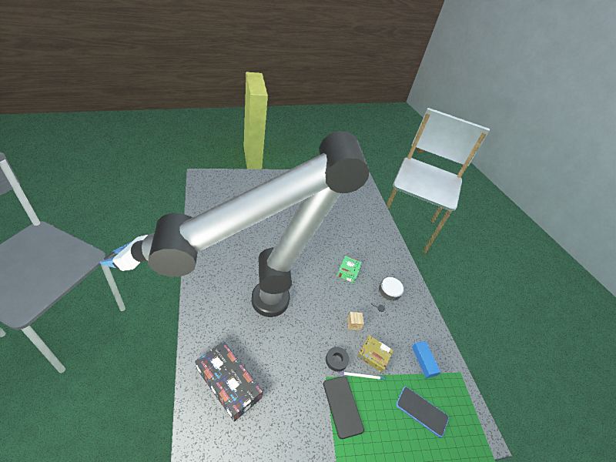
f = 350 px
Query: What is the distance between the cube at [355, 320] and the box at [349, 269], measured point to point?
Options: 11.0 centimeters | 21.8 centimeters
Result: 21.8 centimeters
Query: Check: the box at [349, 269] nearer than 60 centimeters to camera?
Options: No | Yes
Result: No
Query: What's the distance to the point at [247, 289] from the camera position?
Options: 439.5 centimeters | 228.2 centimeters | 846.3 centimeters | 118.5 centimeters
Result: 118.5 centimeters
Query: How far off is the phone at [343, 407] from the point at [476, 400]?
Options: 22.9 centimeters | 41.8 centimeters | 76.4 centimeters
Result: 41.8 centimeters
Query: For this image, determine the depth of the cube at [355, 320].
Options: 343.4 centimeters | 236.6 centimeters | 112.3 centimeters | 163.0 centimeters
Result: 112.3 centimeters
